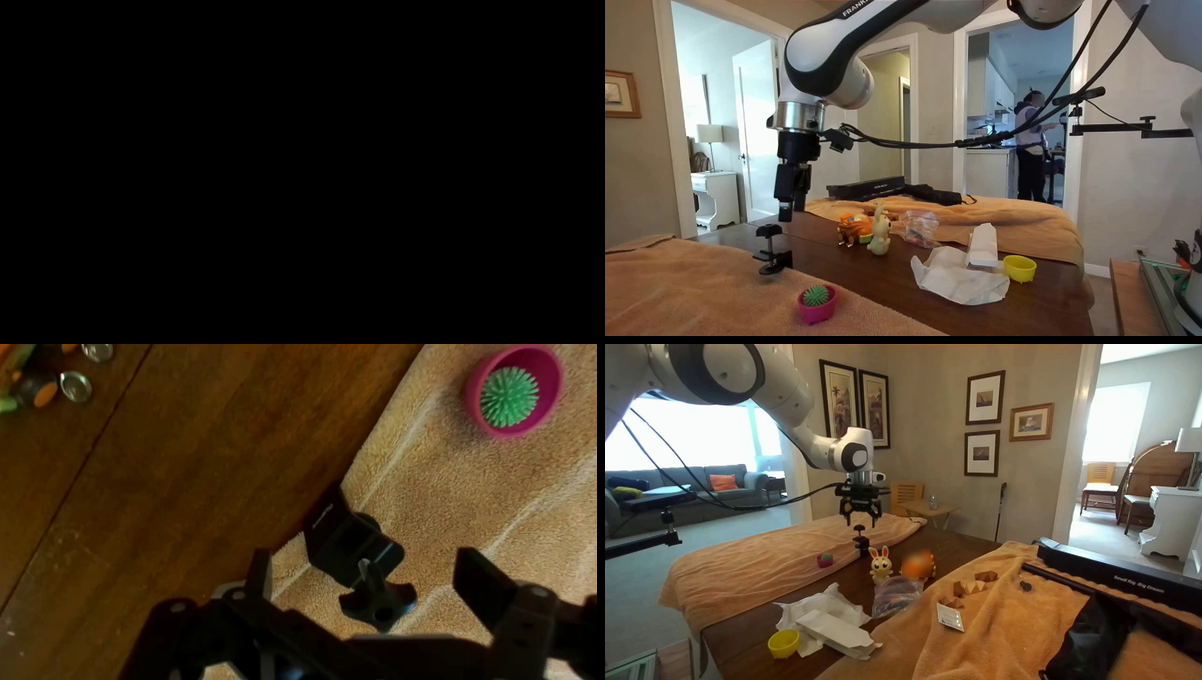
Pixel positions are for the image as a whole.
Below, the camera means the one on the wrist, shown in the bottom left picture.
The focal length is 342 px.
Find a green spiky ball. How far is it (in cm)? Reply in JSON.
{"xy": [510, 396], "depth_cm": 22.1}
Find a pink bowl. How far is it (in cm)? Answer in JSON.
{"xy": [552, 386], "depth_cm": 22.3}
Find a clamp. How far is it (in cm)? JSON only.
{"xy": [347, 545], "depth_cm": 23.2}
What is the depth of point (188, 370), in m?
0.237
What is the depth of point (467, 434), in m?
0.265
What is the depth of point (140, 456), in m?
0.261
